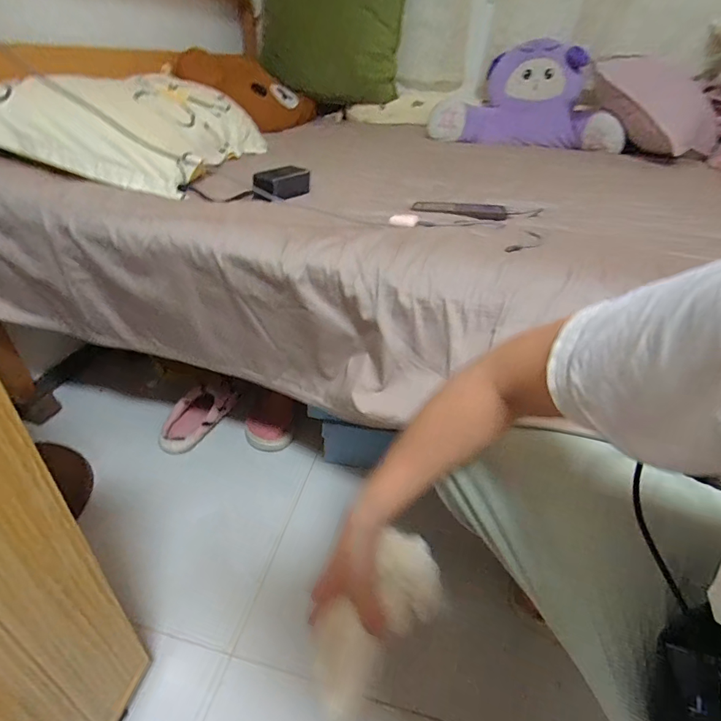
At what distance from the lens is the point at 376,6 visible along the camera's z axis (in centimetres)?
132.5

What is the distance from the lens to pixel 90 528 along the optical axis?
2.371 feet

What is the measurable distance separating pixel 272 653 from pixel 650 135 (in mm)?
1483

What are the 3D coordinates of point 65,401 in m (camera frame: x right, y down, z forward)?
(-0.684, 0.095, 0.951)

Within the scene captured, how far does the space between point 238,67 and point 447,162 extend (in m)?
0.712

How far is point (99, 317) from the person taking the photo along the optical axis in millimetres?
678

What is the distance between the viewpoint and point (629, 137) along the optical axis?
1.140 meters

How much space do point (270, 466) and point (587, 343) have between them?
70.2 centimetres

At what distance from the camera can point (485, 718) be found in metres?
0.547

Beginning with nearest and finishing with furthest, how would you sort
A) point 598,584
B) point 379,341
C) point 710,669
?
point 710,669
point 598,584
point 379,341

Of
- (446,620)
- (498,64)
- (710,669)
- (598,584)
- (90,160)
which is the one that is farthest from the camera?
(498,64)

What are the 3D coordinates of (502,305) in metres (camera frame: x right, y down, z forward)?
(0.180, -0.070, 0.519)

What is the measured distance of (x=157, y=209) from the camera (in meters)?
0.634

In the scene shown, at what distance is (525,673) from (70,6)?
176.0 cm

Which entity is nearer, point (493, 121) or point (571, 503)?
point (571, 503)

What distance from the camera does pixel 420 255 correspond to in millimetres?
569

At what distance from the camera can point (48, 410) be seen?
0.908 meters

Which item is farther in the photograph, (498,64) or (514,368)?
(498,64)

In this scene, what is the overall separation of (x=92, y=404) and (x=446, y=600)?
0.864m

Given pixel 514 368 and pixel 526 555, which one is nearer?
pixel 514 368

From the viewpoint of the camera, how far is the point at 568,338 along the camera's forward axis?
0.282 m

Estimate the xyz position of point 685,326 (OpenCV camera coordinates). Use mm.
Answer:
(164, -17, 206)

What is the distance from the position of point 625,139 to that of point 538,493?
1.193 metres
